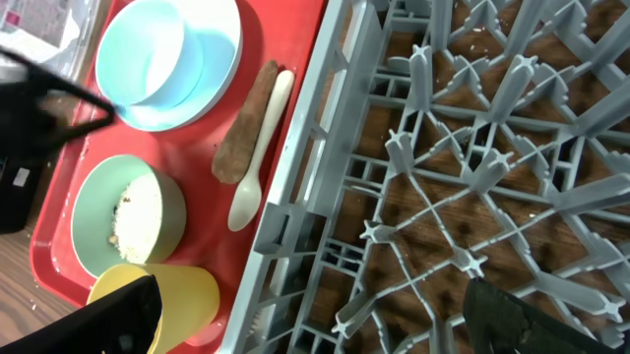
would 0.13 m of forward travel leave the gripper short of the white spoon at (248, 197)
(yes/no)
Yes
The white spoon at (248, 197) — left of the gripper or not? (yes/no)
Yes
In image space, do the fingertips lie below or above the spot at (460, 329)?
Above
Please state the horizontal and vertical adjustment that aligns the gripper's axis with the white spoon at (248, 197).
Left 0.059 m / down 0.068 m
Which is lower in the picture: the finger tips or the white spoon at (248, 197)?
The finger tips
